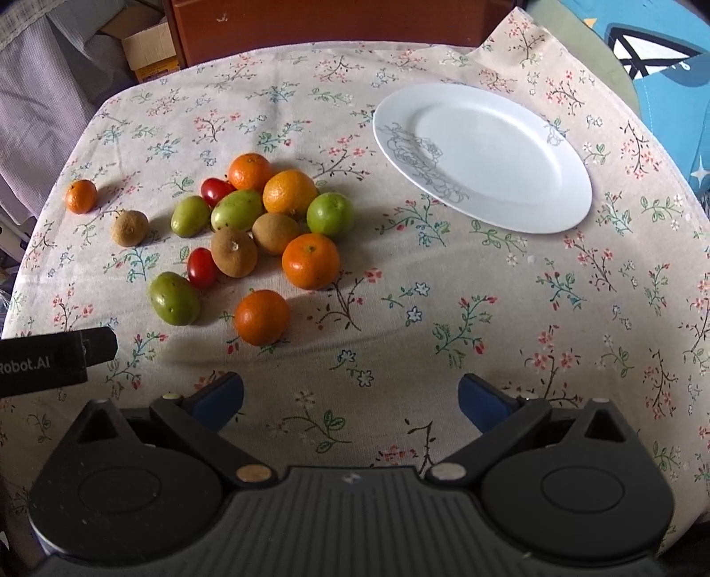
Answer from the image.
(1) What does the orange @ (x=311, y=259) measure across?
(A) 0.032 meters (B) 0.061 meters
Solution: (A) 0.032 meters
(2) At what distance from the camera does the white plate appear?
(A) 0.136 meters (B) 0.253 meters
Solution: (B) 0.253 meters
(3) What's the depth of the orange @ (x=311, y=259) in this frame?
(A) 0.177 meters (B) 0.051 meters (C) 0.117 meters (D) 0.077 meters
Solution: (A) 0.177 meters
